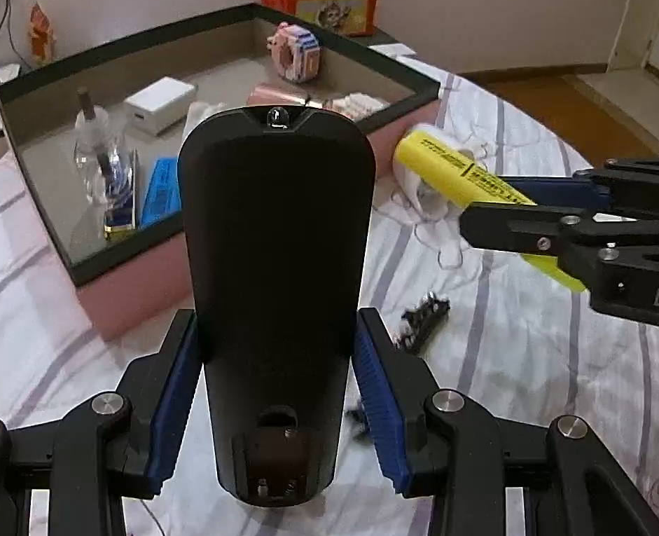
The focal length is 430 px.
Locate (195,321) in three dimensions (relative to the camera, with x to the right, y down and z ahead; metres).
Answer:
(-0.035, 0.015, 0.111)

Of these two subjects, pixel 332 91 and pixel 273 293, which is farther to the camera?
pixel 332 91

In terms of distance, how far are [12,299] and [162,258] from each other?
10.5 cm

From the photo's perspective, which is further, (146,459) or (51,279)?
(51,279)

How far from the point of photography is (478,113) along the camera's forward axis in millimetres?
373

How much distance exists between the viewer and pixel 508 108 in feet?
1.27

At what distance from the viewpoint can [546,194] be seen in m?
0.17

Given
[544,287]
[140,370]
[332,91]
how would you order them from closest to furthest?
[140,370] < [544,287] < [332,91]

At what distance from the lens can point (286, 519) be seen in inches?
6.22

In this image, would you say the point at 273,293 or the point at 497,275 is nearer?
the point at 273,293

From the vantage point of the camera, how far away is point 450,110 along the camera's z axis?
368 mm

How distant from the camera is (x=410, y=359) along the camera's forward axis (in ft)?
0.32

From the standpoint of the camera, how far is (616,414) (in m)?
0.19

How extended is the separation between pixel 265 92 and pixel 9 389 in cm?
24.2

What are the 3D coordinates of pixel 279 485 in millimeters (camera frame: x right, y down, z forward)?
(-13, 66, 118)

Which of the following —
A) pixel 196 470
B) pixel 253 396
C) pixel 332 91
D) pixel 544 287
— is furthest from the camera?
pixel 332 91

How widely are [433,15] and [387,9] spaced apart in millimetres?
239

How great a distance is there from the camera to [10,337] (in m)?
0.18

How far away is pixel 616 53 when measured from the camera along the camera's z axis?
2.32 m

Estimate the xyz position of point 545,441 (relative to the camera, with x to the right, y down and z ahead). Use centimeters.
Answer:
(4.4, 3.6, 7.5)

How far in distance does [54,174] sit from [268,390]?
0.26 metres

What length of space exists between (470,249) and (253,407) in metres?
0.19

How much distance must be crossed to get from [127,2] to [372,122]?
111.3 cm
